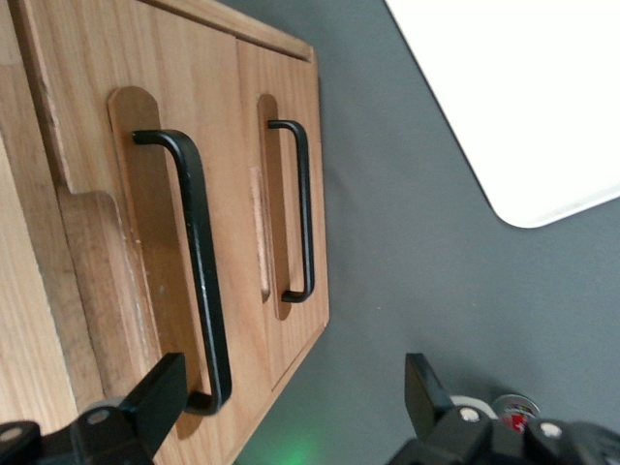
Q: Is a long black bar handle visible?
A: Yes.
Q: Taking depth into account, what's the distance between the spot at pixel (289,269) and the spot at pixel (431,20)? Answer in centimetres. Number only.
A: 28.2
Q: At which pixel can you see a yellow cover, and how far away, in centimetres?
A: Yellow cover not found.
